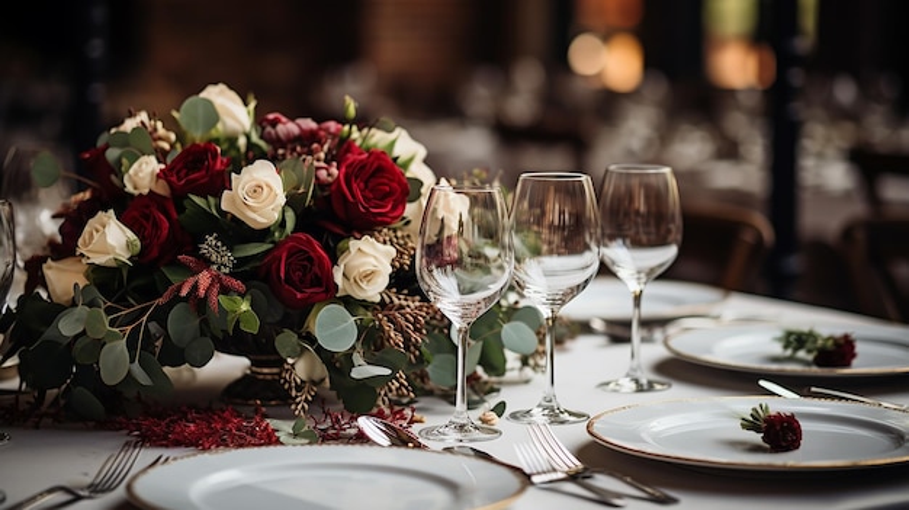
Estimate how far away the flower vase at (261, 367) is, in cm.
146.6
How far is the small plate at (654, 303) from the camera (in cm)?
205.5
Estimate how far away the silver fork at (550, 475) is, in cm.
115.6
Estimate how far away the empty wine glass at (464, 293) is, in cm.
125.6
